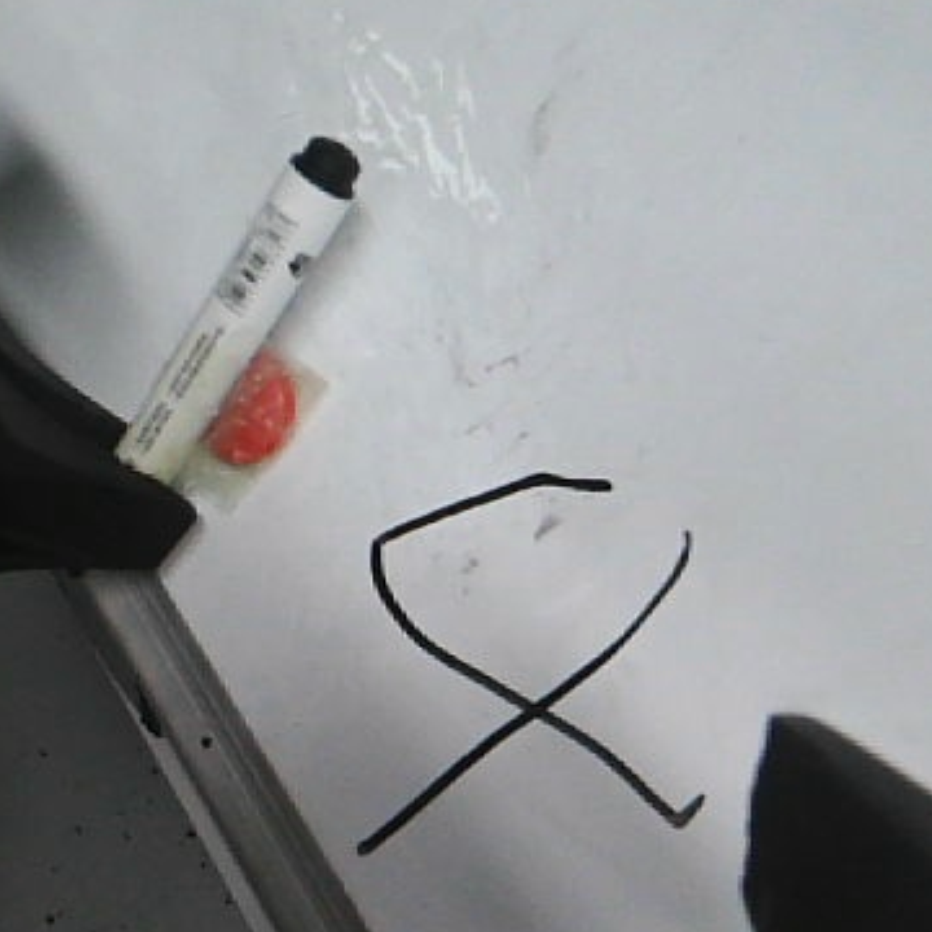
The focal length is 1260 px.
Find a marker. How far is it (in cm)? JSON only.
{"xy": [311, 195], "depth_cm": 27.8}
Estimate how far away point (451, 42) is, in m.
0.286
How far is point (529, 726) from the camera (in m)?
0.270
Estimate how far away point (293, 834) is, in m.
0.298
